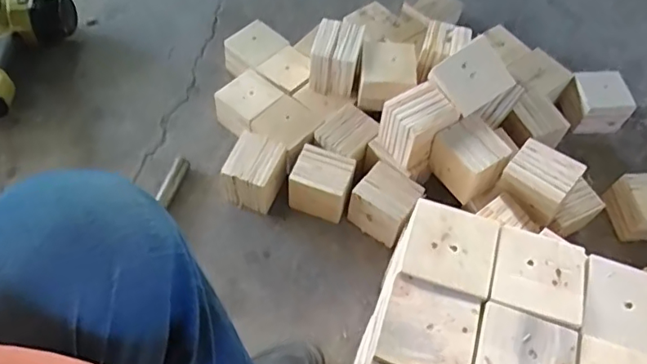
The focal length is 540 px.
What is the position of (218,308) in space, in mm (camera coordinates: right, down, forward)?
(-106, 127, 549)

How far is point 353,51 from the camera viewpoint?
92.2 centimetres

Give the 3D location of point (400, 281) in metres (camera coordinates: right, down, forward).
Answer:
(0.077, 0.099, 0.542)

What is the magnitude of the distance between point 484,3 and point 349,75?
53.1 centimetres

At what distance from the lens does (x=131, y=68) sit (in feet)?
3.518

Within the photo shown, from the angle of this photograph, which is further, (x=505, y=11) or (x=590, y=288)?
(x=505, y=11)

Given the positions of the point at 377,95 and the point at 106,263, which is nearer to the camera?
the point at 106,263

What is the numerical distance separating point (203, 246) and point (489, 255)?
48.0cm

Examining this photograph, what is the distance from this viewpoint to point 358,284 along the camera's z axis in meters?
0.843

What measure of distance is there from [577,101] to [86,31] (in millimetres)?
1004

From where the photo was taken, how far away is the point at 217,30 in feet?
3.871

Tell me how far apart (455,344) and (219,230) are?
1.598 ft

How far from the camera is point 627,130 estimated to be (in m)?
1.068

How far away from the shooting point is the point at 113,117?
3.411 ft

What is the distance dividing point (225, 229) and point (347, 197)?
0.682 ft

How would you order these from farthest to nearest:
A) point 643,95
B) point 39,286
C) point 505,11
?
point 505,11 > point 643,95 > point 39,286

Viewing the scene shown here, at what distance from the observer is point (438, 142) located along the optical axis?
854mm

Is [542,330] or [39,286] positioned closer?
[39,286]

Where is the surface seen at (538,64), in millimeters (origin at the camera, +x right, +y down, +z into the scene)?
(416, -227, 1052)

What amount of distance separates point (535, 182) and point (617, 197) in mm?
233

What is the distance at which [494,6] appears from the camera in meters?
1.281

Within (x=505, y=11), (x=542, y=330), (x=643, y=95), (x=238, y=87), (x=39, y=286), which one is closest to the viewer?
(x=39, y=286)

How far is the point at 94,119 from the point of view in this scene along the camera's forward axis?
3.365 feet
